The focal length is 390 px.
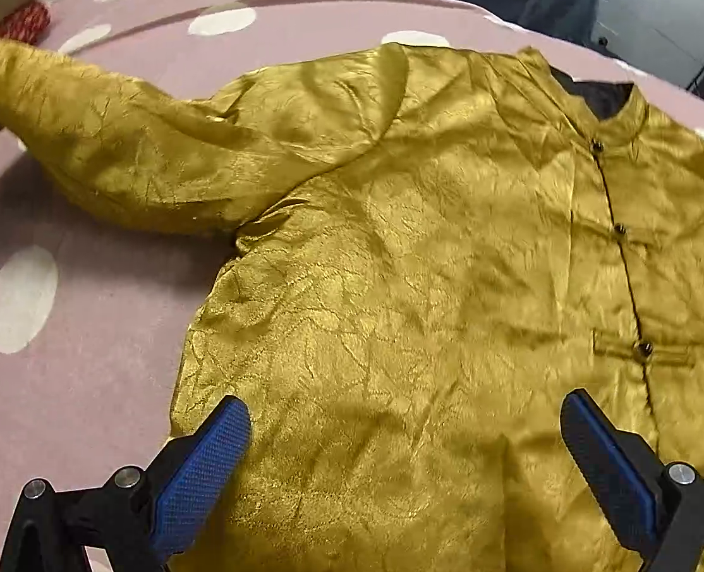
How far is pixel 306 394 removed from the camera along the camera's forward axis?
14.8 cm

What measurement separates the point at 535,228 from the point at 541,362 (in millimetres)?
82

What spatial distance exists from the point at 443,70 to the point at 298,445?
26.6cm

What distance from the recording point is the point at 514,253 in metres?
0.198

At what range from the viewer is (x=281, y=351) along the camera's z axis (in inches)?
6.19

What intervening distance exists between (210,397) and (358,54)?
0.823 ft

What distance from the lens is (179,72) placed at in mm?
271

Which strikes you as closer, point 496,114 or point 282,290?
point 282,290

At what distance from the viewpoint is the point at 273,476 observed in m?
0.132

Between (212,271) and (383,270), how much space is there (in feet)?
0.295

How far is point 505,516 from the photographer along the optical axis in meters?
0.134

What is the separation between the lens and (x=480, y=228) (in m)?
0.202

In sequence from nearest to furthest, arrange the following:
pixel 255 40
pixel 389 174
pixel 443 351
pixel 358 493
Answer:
1. pixel 358 493
2. pixel 443 351
3. pixel 389 174
4. pixel 255 40

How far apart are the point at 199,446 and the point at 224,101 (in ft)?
0.676

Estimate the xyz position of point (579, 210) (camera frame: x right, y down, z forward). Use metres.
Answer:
(0.146, -0.049, 0.217)

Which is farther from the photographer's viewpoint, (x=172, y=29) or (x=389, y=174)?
(x=172, y=29)

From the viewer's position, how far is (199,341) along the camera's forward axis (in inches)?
6.35

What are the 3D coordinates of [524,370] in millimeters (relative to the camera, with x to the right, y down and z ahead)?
(81, 40, 167)

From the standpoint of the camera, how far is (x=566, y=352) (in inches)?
6.84

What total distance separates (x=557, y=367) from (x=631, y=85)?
331 mm

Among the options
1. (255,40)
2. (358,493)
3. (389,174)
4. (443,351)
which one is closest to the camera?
(358,493)

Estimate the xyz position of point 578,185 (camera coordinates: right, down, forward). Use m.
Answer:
(0.153, -0.070, 0.227)

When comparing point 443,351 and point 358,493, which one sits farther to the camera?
point 443,351
